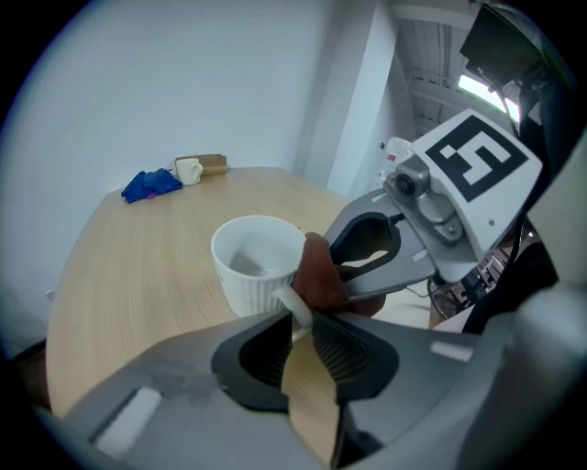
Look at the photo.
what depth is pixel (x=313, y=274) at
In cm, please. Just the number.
9.9
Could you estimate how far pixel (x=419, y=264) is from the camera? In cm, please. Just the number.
7.8
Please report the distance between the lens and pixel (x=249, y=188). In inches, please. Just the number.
19.1
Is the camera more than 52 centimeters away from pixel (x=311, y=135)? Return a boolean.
true
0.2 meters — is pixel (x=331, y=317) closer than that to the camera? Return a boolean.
true
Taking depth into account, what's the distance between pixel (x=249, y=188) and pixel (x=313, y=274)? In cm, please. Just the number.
47.9
